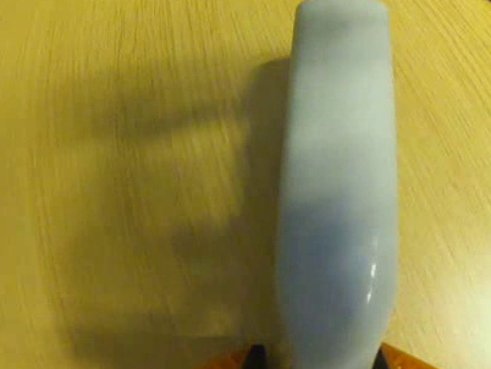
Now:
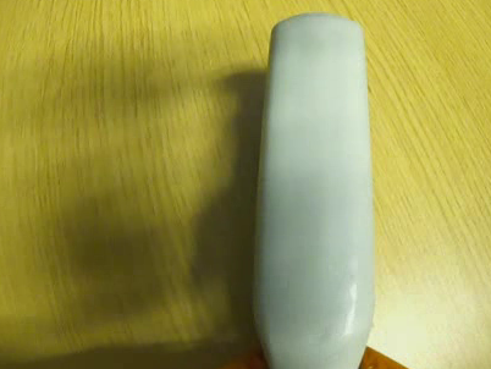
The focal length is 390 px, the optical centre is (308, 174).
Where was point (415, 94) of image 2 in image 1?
[479, 36]
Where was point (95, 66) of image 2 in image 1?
[168, 32]
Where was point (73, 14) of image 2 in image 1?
out of view
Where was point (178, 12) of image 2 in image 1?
out of view
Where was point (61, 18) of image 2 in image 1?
out of view
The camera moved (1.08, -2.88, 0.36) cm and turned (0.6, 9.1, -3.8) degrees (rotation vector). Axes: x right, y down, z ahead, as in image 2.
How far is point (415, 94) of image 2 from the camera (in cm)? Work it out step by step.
In image 1: (479, 36)
Lens distortion: too large to triangulate
Depth: about 19.0 cm
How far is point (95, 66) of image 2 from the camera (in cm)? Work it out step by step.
In image 1: (168, 32)
Lens distortion: too large to triangulate
Depth: about 17.9 cm
